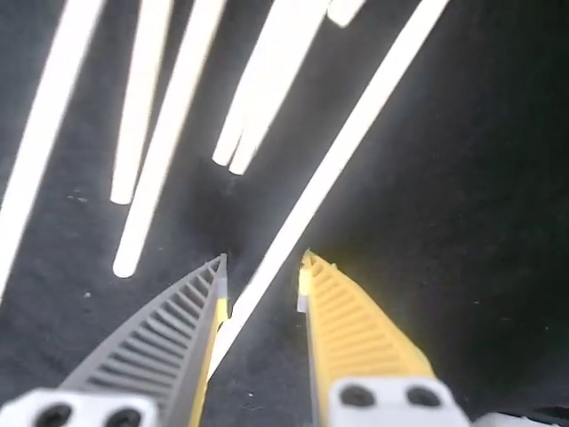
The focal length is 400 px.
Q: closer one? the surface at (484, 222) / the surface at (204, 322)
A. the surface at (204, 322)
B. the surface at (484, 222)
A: A. the surface at (204, 322)
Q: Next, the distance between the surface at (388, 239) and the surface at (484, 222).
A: 1.2 inches
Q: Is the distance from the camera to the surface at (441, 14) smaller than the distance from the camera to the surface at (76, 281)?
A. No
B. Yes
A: B. Yes
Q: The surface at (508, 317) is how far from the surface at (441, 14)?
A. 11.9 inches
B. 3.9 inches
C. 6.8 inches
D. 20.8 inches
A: B. 3.9 inches
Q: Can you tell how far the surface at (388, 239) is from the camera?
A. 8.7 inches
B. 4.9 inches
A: B. 4.9 inches
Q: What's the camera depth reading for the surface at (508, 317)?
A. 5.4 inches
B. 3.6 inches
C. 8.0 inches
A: A. 5.4 inches
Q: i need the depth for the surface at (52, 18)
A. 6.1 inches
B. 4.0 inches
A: B. 4.0 inches
